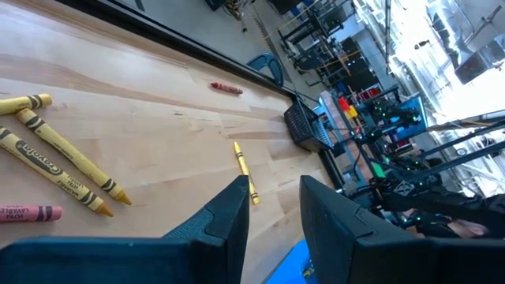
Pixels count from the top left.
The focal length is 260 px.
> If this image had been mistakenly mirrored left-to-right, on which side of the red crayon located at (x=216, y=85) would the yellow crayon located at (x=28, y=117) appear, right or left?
right
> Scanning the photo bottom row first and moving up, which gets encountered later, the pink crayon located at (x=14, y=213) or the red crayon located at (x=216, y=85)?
the red crayon
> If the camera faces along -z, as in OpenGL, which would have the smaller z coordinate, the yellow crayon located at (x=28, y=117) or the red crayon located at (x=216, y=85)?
the red crayon
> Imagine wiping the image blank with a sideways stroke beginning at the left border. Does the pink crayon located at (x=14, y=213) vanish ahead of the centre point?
yes
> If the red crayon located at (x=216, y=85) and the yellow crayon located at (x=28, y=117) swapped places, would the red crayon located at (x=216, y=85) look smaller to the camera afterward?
no
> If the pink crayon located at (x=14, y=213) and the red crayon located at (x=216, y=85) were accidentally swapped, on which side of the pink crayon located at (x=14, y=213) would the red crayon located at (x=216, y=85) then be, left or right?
left
